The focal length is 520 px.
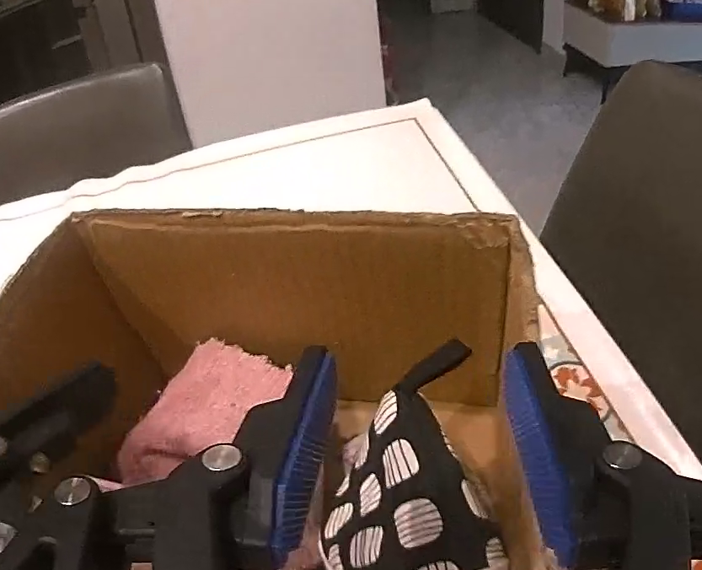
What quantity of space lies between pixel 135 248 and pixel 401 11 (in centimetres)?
353.5

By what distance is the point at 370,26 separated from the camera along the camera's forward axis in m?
1.293

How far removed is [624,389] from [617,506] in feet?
0.850

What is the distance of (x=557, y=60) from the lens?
2.321 m

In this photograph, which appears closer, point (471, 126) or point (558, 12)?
point (471, 126)

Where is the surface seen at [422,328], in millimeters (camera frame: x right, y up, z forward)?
(34, -21, 251)

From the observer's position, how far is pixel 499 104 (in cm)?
212.5

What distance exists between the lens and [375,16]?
50.19 inches

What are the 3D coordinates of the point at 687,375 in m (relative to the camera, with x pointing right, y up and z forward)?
(0.248, -0.076, 0.328)

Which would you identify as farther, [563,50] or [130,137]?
[563,50]

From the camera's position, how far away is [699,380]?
0.316 metres

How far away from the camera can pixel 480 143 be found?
74.95 inches

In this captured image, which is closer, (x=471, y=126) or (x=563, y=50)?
(x=471, y=126)

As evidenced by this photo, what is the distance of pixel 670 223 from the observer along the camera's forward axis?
0.350m

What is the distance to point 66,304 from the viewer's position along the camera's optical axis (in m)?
0.249

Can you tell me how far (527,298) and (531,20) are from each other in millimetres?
2896

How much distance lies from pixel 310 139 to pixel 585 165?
0.994 ft

